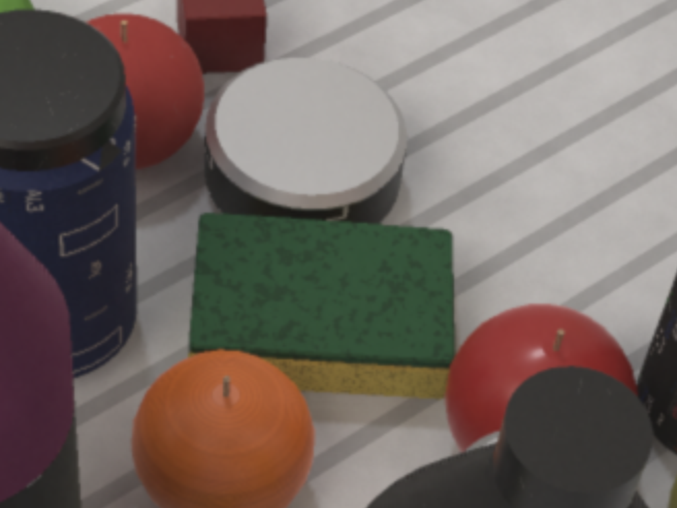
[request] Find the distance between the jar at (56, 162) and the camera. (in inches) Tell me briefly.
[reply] Measured from the camera, the jar at (56, 162) is 25.0 inches away.
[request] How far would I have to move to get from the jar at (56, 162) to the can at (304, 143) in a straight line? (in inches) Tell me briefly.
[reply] The straight-line distance between the jar at (56, 162) and the can at (304, 143) is 6.5 inches.
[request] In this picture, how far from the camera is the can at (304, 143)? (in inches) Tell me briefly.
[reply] The estimated depth of the can at (304, 143) from the camera is 30.6 inches.
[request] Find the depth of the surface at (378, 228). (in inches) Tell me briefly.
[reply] From the viewpoint of this photo, the surface at (378, 228) is 30.0 inches away.
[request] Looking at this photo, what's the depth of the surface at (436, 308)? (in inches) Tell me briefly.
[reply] The camera is separated from the surface at (436, 308) by 29.1 inches.
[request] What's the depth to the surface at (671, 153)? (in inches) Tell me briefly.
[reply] The depth of the surface at (671, 153) is 33.0 inches.
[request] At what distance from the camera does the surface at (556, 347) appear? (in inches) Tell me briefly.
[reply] Measured from the camera, the surface at (556, 347) is 26.8 inches away.
